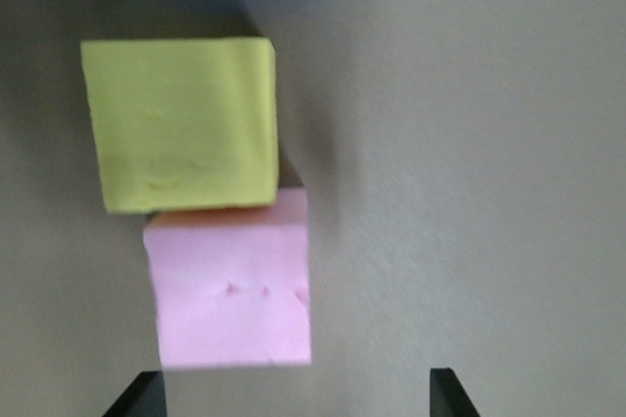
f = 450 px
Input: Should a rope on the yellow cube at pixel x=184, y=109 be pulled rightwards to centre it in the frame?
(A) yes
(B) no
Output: (A) yes
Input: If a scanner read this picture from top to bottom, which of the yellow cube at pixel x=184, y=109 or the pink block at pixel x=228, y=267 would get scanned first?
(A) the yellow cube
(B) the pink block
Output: (A) the yellow cube
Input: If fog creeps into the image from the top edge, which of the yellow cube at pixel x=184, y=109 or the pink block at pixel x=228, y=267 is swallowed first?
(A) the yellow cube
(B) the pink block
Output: (A) the yellow cube
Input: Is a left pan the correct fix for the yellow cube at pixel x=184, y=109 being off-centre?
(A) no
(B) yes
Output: (B) yes
